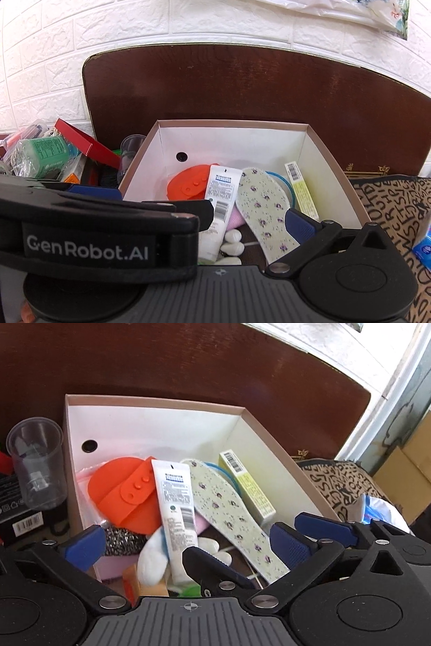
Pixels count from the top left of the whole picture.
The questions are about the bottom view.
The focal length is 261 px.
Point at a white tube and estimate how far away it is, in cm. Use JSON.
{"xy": [176, 503], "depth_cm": 26.3}
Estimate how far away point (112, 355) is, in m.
0.265
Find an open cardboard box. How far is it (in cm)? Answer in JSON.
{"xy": [143, 427], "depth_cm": 33.4}
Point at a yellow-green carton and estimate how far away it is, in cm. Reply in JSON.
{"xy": [248, 486], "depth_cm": 34.1}
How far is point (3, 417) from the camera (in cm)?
24.9
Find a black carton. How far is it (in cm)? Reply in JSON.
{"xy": [5, 503], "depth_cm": 21.4}
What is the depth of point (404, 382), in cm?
65.0
